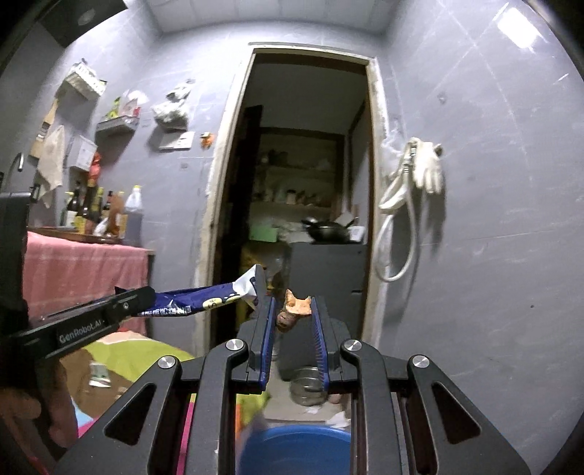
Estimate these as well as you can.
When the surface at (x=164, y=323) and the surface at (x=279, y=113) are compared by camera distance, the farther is the surface at (x=279, y=113).
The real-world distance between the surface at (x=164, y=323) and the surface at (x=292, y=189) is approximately 67.6 in.
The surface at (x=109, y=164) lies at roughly 32.8 in from the camera.
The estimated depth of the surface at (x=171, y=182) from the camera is 33.2 in.
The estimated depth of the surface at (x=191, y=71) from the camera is 34.8 in.
